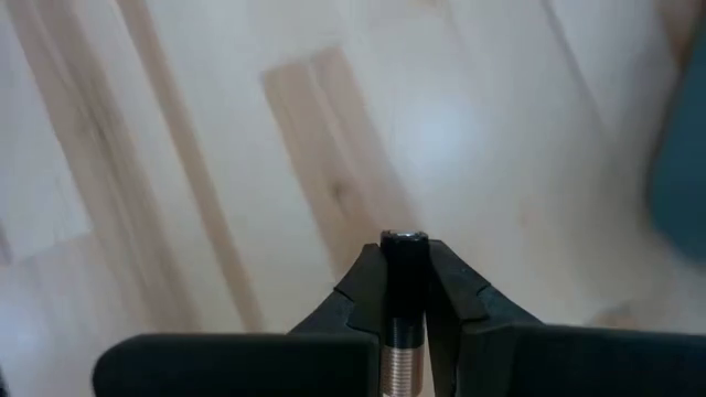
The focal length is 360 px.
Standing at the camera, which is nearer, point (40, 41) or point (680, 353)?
point (680, 353)

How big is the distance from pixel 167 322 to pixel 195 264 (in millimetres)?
27

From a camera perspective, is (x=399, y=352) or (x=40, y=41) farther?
(x=40, y=41)

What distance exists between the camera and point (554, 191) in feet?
0.521

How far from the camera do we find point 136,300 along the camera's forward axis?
0.150m

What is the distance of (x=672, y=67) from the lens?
16.2cm

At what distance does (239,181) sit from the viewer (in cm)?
15.4

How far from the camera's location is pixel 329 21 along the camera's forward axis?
157 millimetres

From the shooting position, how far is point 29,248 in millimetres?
149

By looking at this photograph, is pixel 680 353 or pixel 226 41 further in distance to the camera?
pixel 226 41

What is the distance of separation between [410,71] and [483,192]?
62mm

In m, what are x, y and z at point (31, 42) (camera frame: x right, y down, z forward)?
(-0.140, -0.067, 0.152)

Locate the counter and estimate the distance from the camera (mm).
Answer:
(221,165), 153 mm

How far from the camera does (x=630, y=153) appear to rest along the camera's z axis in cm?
16.0

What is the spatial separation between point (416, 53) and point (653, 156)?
117 millimetres

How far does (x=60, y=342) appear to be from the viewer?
148 mm

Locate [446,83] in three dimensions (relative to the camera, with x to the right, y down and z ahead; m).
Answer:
(0.039, -0.052, 0.158)

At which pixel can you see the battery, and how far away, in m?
(403, 298), 0.097 m

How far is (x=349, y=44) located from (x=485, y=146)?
2.96 inches
